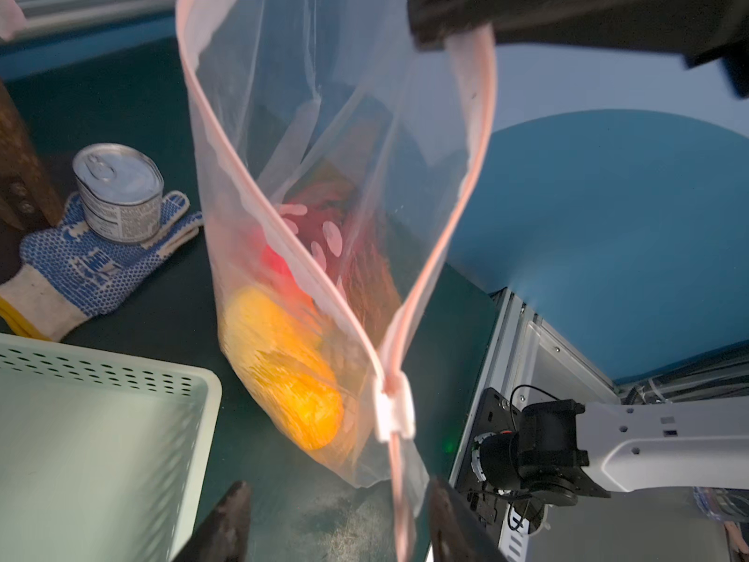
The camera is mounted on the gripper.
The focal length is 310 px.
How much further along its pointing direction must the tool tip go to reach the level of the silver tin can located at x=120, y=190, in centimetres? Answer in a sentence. The gripper's remaining advance to be level with the silver tin can located at x=120, y=190 is 25.3 centimetres.
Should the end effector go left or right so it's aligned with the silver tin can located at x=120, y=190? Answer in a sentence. With respect to the fingers, the silver tin can located at x=120, y=190 is located on the left.
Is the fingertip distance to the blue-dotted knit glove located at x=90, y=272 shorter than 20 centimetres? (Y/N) N
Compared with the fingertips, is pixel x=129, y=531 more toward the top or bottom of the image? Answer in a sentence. Pixel x=129, y=531 is nearer the bottom of the image than the fingertips.
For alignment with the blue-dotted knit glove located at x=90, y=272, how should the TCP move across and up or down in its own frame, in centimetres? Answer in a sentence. The alignment correction needed for the blue-dotted knit glove located at x=90, y=272 in the gripper's frame is 25.1 centimetres left and 2.8 centimetres down.
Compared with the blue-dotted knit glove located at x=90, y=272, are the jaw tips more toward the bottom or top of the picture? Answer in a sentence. The jaw tips are closer to the bottom edge than the blue-dotted knit glove located at x=90, y=272.
